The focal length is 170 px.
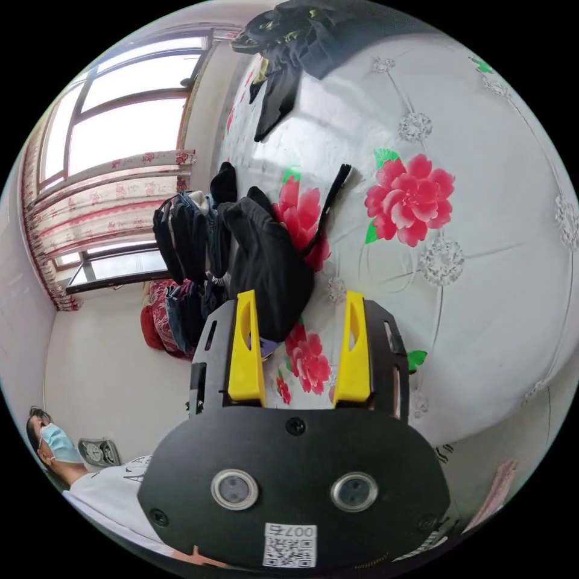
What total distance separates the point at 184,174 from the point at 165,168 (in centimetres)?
22.3

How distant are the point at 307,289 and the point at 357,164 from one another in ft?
0.588

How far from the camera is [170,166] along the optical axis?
112.9cm

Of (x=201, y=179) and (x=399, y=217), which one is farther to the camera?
(x=201, y=179)

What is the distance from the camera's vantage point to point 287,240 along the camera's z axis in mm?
232

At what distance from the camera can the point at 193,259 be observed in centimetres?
73.5

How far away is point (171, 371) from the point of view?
1466mm

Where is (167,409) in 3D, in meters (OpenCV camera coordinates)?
(-1.211, 1.137, 1.181)

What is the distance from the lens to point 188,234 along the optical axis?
0.644m

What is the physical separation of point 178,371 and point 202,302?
121.4cm

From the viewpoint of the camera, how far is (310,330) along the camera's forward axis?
0.272m

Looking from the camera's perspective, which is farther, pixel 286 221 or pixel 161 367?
pixel 161 367

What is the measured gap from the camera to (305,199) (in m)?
0.238

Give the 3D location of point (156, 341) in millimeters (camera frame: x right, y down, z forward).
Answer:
(-1448, 505, 1466)

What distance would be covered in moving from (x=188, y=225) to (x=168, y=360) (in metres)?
1.654

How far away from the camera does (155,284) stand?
59.96 inches

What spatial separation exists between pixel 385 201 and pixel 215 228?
0.744 metres

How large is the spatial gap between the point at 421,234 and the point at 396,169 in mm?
65

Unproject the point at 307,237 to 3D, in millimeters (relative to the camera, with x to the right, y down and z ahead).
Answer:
(28, -86, 244)

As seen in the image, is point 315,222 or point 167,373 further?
point 167,373

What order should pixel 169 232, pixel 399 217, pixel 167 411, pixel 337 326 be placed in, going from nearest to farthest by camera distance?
pixel 399 217 → pixel 337 326 → pixel 169 232 → pixel 167 411

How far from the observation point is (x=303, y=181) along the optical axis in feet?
0.776

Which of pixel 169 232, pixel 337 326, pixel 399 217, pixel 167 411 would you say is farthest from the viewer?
pixel 167 411
